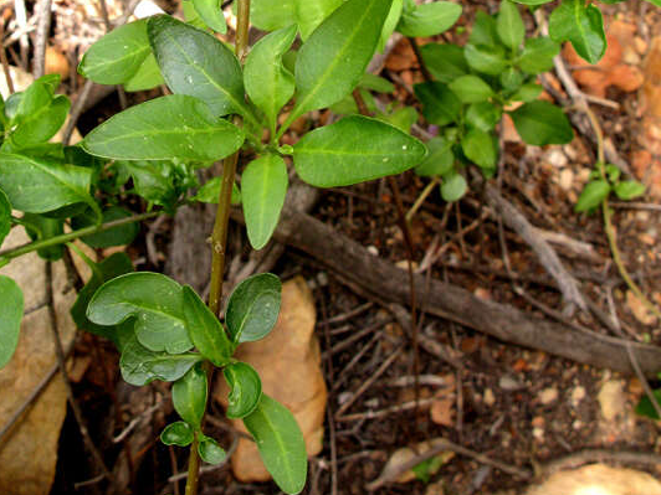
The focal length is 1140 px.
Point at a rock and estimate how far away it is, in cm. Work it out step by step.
Position in the image: (286, 376)
Edges: (268, 478), (303, 279)
Apparent size = √((303 - 268)² + (478 - 279)²) = 202 px
Actual size ≈ 10.0 cm
Depth = focal length · actual size / apparent size = 1140 · 10.0 / 202 = 56.4 cm
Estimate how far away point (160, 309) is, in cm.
33.4
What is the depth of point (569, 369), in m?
0.592
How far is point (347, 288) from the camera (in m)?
0.588
